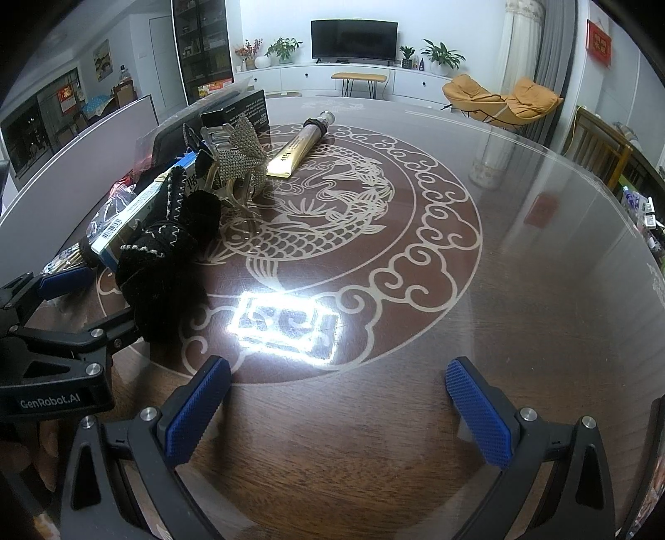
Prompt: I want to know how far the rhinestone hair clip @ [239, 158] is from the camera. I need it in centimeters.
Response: 14 cm

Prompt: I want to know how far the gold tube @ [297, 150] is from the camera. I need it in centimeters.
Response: 21 cm

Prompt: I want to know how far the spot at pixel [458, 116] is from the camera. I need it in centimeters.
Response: 35 cm

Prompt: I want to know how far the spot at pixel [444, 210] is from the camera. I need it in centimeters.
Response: 17 cm

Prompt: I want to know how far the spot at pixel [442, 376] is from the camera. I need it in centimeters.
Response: 10 cm

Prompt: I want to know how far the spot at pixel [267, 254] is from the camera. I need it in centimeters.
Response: 15 cm

